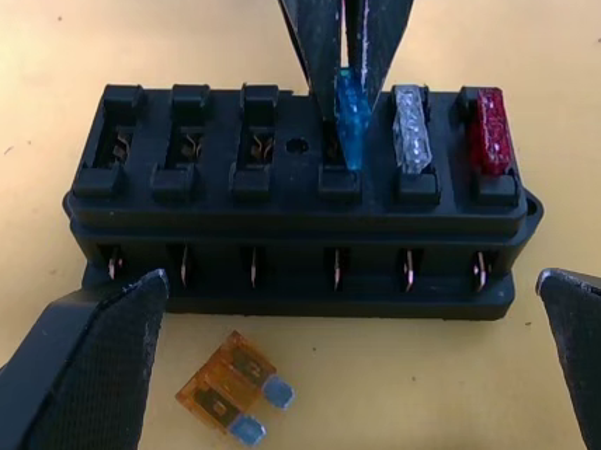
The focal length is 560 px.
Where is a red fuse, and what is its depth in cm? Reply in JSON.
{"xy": [489, 126], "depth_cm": 10.9}
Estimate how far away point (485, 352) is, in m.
0.117
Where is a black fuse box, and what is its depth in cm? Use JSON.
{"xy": [226, 189], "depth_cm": 11.0}
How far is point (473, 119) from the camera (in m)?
0.113
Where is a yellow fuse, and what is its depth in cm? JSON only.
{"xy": [236, 375], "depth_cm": 11.5}
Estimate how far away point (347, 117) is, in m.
0.104
